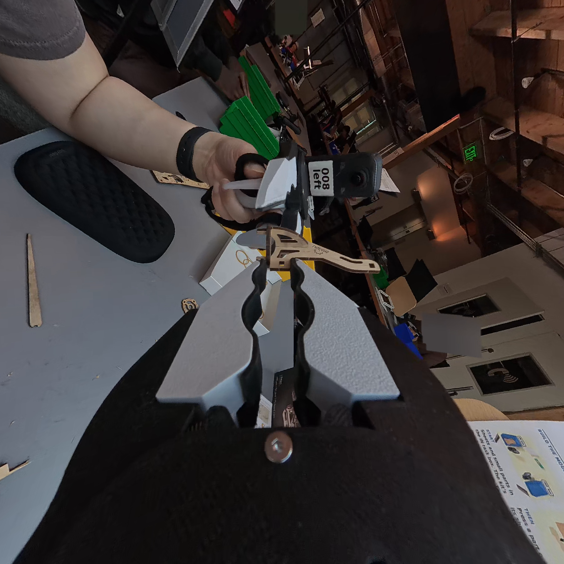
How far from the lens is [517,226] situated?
4261 mm

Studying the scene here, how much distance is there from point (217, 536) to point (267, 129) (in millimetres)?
1114

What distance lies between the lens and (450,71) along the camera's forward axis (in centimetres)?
387.4

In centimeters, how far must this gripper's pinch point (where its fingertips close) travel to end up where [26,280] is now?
27.4

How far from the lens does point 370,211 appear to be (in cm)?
474.5

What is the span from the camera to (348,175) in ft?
0.852

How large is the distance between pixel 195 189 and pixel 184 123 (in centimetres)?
24.6

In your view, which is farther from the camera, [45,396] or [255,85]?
[255,85]

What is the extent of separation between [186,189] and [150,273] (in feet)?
0.784

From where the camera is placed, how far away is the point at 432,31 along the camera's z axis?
3.559 metres

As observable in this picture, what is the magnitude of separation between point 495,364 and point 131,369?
5.063 meters

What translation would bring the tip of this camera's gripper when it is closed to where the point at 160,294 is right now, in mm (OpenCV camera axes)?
(-182, 32, 205)

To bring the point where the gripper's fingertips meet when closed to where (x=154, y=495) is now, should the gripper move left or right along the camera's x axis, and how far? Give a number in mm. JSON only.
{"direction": "left", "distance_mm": 22}

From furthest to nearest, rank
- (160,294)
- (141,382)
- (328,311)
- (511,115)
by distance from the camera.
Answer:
(511,115)
(160,294)
(328,311)
(141,382)

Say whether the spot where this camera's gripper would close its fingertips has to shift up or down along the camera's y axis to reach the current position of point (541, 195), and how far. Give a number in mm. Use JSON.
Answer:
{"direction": "up", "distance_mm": 1452}

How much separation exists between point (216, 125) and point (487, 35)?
480.7 centimetres

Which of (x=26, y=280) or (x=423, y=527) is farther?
(x=26, y=280)

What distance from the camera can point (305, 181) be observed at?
27.0cm

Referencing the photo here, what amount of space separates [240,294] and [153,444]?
0.059 m

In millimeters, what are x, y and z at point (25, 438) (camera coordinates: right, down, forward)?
(-216, 132, 199)

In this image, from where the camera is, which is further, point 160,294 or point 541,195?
point 541,195

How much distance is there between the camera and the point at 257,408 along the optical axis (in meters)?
0.400

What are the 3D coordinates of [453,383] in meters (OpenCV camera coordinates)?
(2.800, 1.653, 3.866)

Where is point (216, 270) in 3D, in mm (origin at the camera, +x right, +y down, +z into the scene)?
(-133, -22, 482)

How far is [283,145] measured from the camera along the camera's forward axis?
20.8 cm

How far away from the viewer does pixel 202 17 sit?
1.543 ft

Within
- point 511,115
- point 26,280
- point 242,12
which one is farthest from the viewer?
point 511,115
